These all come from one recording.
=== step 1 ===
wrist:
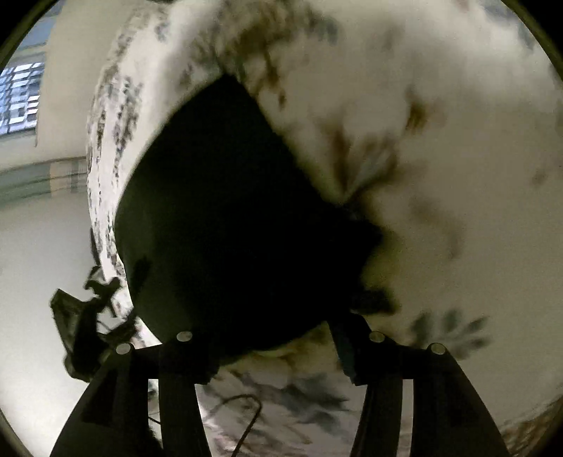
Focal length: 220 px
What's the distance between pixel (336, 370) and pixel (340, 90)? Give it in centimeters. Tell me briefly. Straight line: 24.7 cm.
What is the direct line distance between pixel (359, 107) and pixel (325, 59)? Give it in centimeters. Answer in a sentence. They're about 5.5 cm apart.
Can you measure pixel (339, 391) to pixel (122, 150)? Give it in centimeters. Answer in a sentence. It comes to 61.4 cm.
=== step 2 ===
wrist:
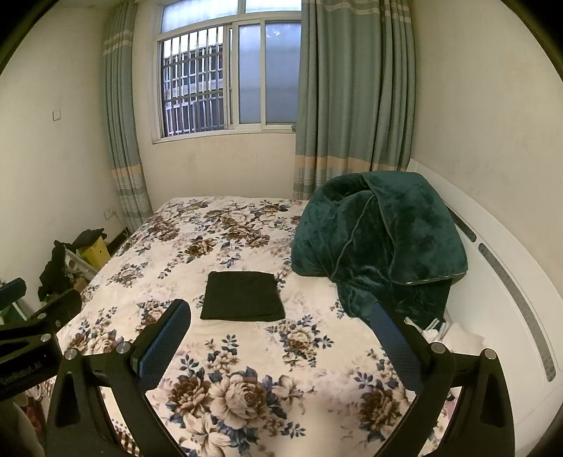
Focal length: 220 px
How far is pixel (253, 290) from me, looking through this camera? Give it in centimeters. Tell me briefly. Looks like 87.0 cm.
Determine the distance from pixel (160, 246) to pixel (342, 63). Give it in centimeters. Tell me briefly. approx 164.1 cm
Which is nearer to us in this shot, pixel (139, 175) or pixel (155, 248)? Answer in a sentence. That's pixel (155, 248).
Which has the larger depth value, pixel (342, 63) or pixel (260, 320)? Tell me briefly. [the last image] pixel (342, 63)
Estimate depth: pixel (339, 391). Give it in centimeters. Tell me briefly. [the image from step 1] Close to 18.2 cm.
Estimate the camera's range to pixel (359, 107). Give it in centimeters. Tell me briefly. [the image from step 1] 12.8 cm.
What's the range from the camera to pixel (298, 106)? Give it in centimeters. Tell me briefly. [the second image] About 125.7 cm.
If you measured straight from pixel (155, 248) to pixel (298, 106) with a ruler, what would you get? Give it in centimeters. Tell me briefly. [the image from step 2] About 127.0 cm apart.
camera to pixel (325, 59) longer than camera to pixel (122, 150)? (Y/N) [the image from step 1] N
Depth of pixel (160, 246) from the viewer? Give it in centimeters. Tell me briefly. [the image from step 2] 109.3 cm.
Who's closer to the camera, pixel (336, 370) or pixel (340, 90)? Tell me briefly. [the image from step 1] Pixel (340, 90), it seems.
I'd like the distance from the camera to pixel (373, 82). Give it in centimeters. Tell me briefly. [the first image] About 11.6 cm from the camera.
